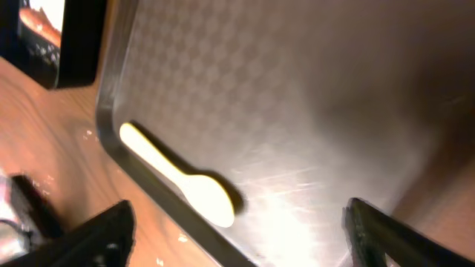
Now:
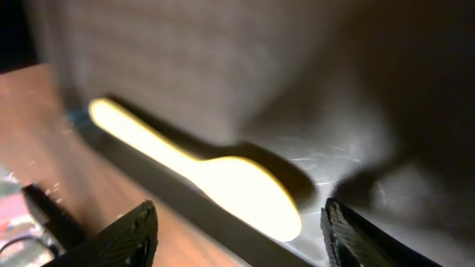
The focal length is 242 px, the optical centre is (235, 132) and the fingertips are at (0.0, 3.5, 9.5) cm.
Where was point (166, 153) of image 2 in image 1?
[166, 166]
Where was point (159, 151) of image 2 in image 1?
[161, 165]
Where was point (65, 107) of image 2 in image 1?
[94, 121]
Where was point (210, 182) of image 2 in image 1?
[190, 189]
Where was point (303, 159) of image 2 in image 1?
[243, 184]
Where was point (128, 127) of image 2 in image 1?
[143, 147]
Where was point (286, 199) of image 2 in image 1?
[229, 205]
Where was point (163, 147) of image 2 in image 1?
[164, 163]
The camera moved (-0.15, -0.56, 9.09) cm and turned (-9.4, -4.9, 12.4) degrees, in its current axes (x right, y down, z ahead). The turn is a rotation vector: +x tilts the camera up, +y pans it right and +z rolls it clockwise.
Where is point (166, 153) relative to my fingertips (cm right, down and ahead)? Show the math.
Match in image 1: (166, 166)
Lens distortion: small
Corrected for the turn = (166, 166) rotated by (9.4, 4.9, -12.4) degrees = (193, 137)
Parallax in x = 193 - 166 = 27 px
Pixels from centre = 193 - 235 = -42 px
Depth = (focal length × move right - pixels from centre × move ahead) / parallax = (242 × (-0.15) - (-42) × 9.09) / 27 = (-36.3 - (-381.78)) / 27 = 345.48 / 27 = 12.8 cm
Right of the camera = (x - centre x) × depth / focal length = (166 - 235) × 12.8 / 242 = -3.6 cm
Down from the camera = (y - centre y) × depth / focal length = (153 - 132) × 12.8 / 242 = 1.1 cm
Offset = (right, down, depth) - fingertips = (-3.6, 1.1, 12.8) - (0.0, 3.5, 9.5) = (-3.6, -2.4, 3.3) cm
Between the fingers? no
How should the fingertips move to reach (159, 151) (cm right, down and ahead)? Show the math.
Match in image 1: (161, 165)
Lens distortion: small
Corrected for the turn = (161, 165) rotated by (9.4, 4.9, -12.4) degrees = (188, 137)
Parallax in x = 188 - 159 = 29 px
Pixels from centre = 188 - 235 = -47 px
Depth = (focal length × move right - pixels from centre × move ahead) / parallax = (242 × (-0.15) - (-47) × 9.09) / 29 = (-36.3 - (-427.23)) / 29 = 390.93 / 29 = 13.5 cm
Right of the camera = (x - centre x) × depth / focal length = (159 - 235) × 13.5 / 242 = -4.2 cm
Down from the camera = (y - centre y) × depth / focal length = (151 - 132) × 13.5 / 242 = 1.1 cm
Offset = (right, down, depth) - fingertips = (-4.2, 1.1, 13.5) - (0.0, 3.5, 9.5) = (-4.2, -2.4, 4.0) cm
Between the fingers? no
